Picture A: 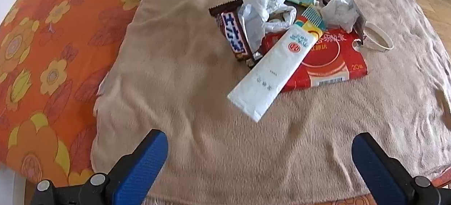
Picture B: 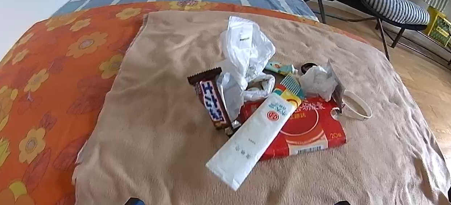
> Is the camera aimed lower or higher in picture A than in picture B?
Lower.
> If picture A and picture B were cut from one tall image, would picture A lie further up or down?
Down.
